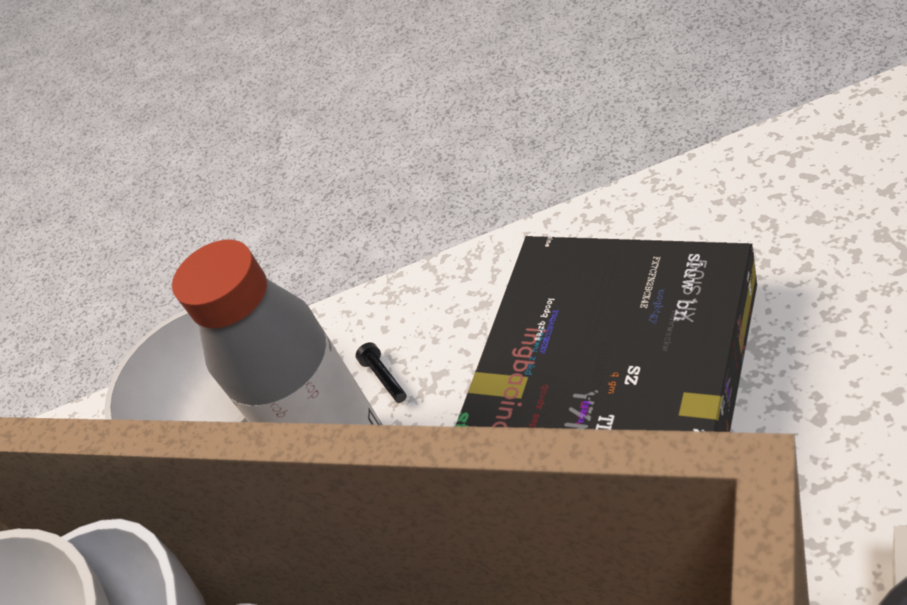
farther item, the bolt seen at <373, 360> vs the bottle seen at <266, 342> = bolt
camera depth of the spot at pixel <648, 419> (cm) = 36.6
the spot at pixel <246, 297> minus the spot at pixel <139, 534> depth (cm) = 4.6
